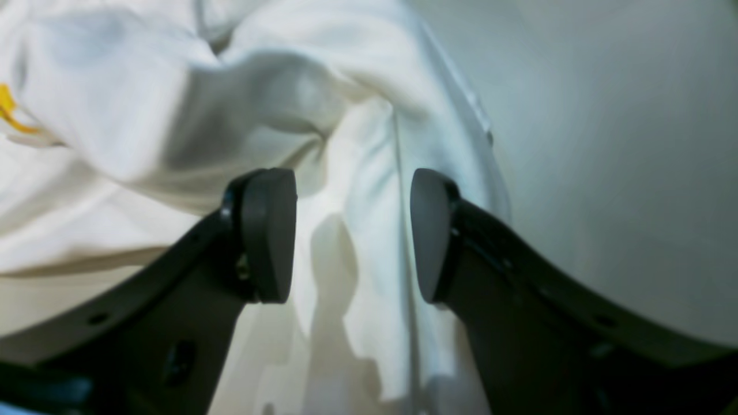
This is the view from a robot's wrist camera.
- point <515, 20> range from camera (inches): 7.2
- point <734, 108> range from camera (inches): 6.0
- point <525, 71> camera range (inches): 7.0
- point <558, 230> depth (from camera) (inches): 6.2
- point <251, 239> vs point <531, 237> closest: point <251, 239>
